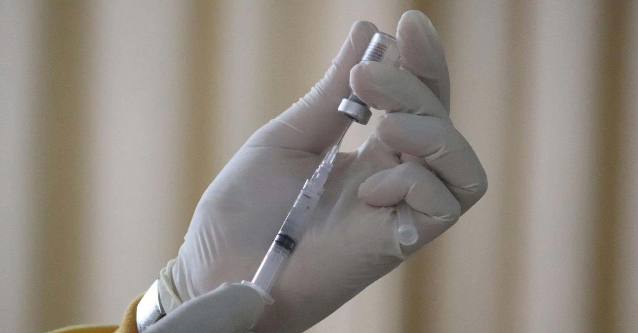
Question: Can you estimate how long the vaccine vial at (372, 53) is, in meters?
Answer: roughly 0.036 m

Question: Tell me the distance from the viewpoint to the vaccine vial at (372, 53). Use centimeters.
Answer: roughly 24.3 cm

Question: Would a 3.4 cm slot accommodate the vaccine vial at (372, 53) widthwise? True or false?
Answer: true

